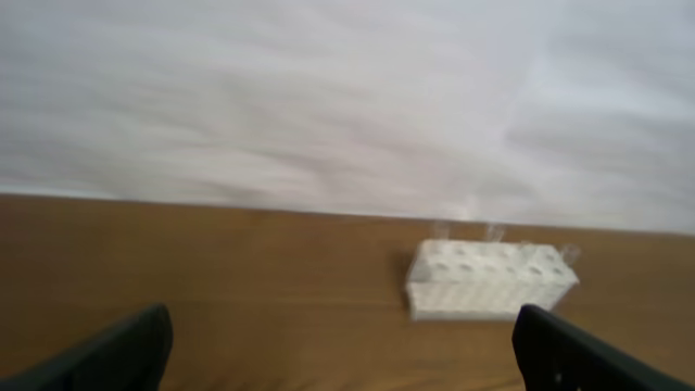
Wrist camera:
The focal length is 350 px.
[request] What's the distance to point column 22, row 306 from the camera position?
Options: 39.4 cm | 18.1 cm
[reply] 39.4 cm
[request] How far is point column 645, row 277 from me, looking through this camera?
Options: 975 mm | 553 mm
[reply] 553 mm
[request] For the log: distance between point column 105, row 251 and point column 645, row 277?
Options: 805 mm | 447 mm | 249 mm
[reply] 805 mm
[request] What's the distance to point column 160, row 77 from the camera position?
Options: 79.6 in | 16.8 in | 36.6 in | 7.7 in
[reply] 16.8 in
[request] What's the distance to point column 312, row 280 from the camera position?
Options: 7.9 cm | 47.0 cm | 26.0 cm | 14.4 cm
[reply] 47.0 cm
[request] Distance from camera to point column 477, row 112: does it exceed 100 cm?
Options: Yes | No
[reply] No
